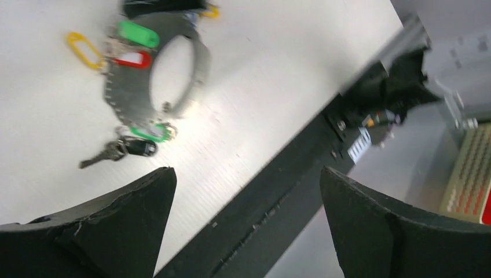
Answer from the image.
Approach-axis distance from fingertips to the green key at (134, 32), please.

22.7 cm

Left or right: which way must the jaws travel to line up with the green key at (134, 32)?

left

